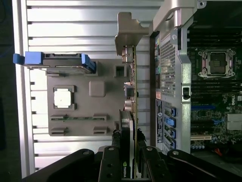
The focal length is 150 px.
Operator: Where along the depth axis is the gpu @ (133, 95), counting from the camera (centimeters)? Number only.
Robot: 14.5
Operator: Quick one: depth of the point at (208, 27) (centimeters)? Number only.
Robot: 38.4
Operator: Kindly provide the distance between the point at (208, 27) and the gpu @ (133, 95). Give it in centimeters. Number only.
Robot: 36.6
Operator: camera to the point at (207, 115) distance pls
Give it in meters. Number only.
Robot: 0.402
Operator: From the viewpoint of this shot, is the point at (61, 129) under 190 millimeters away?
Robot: no
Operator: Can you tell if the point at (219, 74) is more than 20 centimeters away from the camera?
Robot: yes
